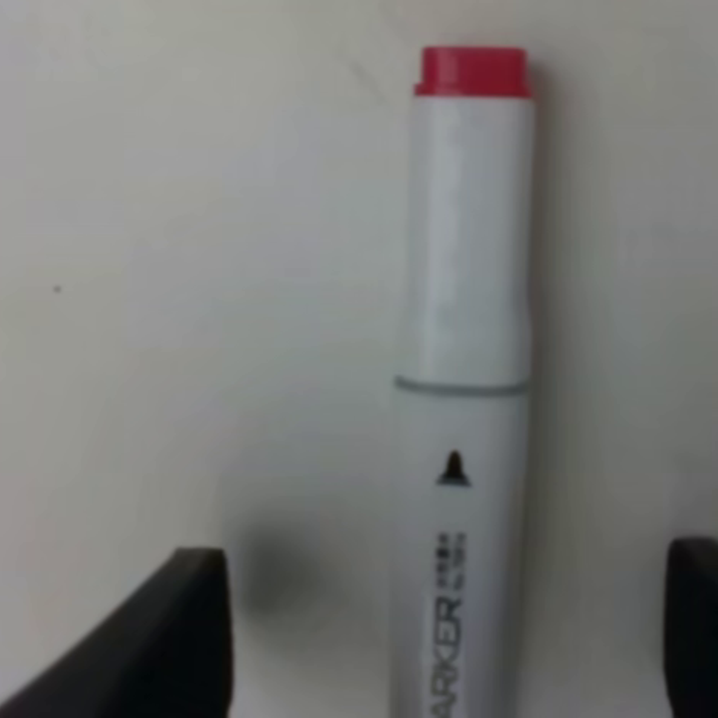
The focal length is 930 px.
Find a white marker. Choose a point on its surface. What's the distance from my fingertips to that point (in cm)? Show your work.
Where the fingertips would meet: at (442, 586), depth ≈ 12.0 cm
White marker: at (463, 444), depth ≈ 11.0 cm
Ahead = object depth − fingertip depth = 11.0 − 12.0 = -1.0 cm
Right of the fingertips ≈ 0.2 cm
Down from the fingertips ≈ -1.9 cm
Straight-line distance = √(ahead² + right² + down²) = √((-1.0)² + 0.2² + (-1.9)²) = 2.2 cm
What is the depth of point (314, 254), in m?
0.120
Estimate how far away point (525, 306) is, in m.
0.109
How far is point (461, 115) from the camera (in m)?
0.101
